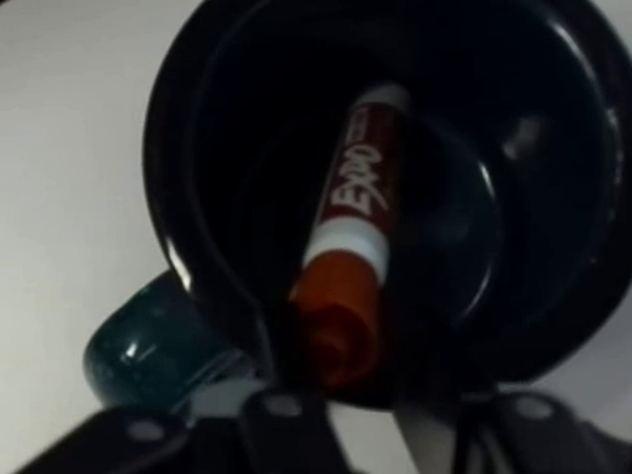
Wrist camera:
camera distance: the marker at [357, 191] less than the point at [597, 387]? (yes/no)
yes
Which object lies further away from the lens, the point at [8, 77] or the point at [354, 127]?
the point at [8, 77]
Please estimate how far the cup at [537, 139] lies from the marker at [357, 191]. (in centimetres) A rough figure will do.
5 centimeters
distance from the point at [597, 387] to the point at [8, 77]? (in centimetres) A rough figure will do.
20 centimeters
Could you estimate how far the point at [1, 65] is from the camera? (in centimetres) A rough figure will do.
29 centimeters
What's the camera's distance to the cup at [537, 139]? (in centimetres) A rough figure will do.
24 centimeters
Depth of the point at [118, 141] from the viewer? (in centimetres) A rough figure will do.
29 centimeters
